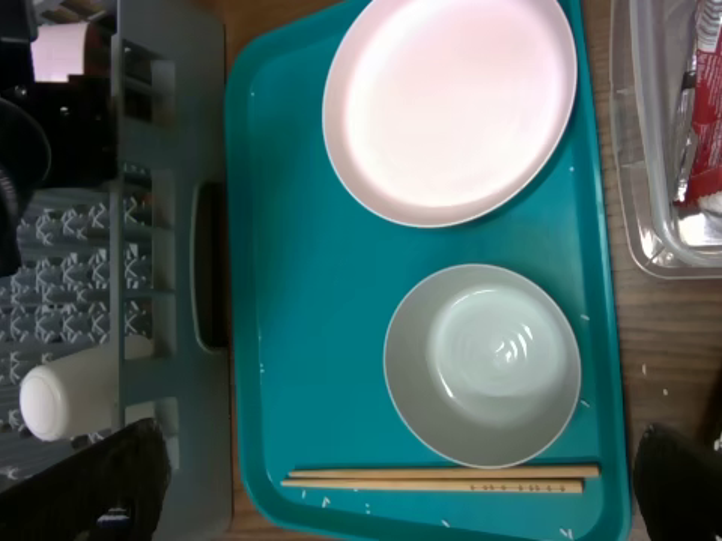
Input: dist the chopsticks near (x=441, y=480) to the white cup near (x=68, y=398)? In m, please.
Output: 0.278 metres.
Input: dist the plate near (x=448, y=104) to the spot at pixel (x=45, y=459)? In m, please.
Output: 0.536 metres.
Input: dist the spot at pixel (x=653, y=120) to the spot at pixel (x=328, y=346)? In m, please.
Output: 0.281 metres.
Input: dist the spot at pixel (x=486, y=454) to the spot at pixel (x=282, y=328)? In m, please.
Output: 0.201 metres.
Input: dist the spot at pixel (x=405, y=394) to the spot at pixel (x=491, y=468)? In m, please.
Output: 0.069 metres.
